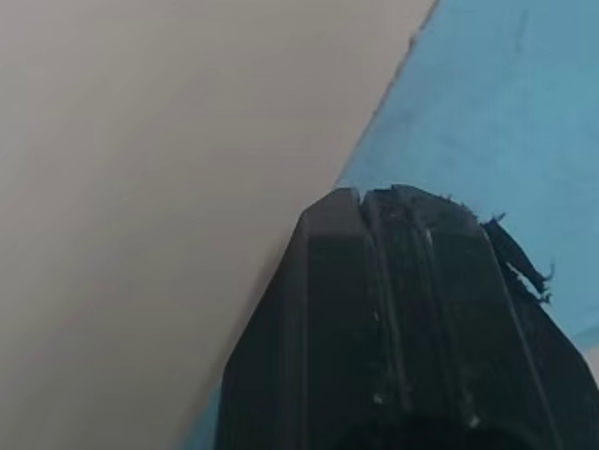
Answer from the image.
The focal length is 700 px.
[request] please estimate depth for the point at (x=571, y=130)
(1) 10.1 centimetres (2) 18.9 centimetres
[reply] (1)
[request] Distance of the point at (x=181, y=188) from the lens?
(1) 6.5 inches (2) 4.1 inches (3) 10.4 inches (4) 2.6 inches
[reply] (2)
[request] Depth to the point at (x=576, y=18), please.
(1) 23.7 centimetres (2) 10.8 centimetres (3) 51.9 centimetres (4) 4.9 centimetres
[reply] (2)
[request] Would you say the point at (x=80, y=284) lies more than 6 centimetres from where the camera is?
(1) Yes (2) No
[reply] (1)
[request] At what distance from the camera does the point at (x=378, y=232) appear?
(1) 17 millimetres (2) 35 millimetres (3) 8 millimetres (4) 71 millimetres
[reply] (4)
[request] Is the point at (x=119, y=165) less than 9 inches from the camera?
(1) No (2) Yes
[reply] (2)
